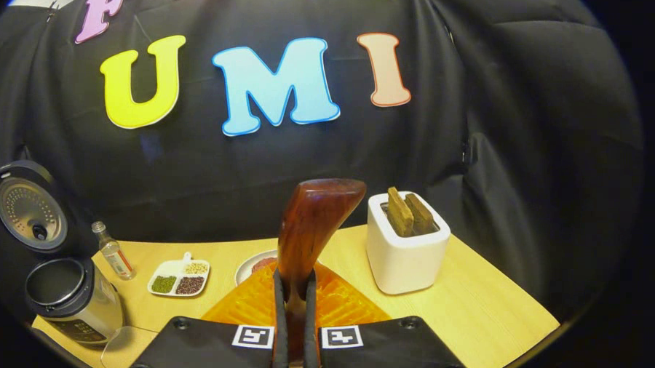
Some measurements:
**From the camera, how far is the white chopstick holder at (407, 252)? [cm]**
35.8 centimeters

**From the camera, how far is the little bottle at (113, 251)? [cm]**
37.8 centimeters

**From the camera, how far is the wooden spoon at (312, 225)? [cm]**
9.5 centimeters

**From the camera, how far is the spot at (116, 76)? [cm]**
44.1 centimeters

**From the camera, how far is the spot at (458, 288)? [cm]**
39.0 centimeters

